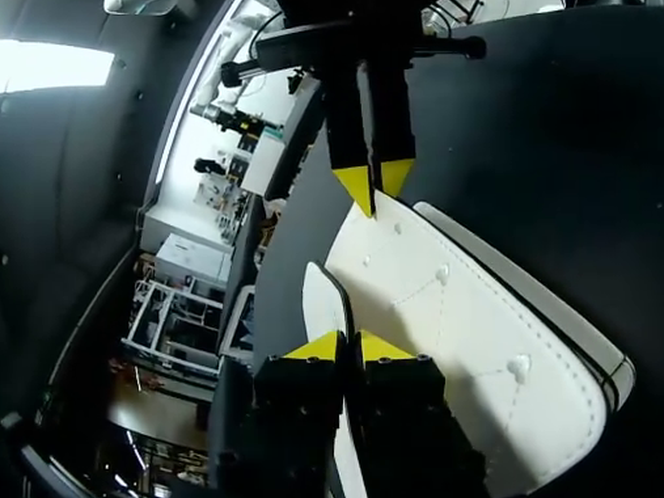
(1) Checking: how far is point (313, 210) from my camera right now in cm?
Solution: 49 cm
(2) Checking: how far is point (267, 165) from my camera right now in cm?
Solution: 145 cm
(3) Checking: how far is point (184, 300) from my camera right now in cm?
Solution: 368 cm
(4) Checking: how far is point (159, 247) from my camera right now in cm?
Solution: 469 cm
(5) Checking: how far is point (517, 184) from my camera right now in cm?
Solution: 13 cm
(6) Checking: how far is point (113, 245) from my camera right now in cm?
Solution: 391 cm
(7) How far do you reckon point (517, 184) is from point (313, 210) in cm?
Solution: 39 cm
(8) Let me know the depth of point (296, 91). [cm]
Solution: 412 cm
